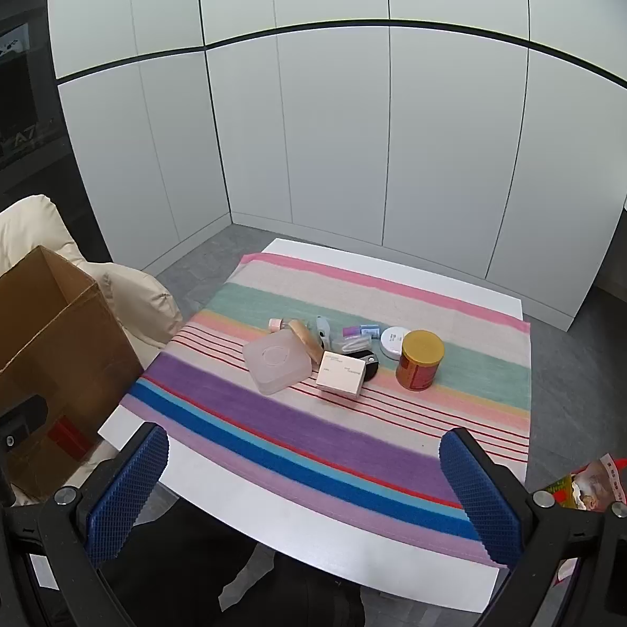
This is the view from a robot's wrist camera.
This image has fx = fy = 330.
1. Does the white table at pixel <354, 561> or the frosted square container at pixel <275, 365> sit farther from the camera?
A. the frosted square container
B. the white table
A
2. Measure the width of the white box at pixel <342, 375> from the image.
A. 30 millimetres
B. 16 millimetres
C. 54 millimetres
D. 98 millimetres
C
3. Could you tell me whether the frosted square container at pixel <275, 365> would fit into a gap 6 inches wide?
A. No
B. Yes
B
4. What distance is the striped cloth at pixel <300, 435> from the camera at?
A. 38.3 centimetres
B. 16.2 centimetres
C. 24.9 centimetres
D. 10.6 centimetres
A
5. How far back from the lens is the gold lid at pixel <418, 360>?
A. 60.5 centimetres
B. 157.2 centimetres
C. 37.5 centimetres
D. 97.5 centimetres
C
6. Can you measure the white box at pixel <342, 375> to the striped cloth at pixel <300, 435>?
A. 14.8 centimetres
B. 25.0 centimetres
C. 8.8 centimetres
C
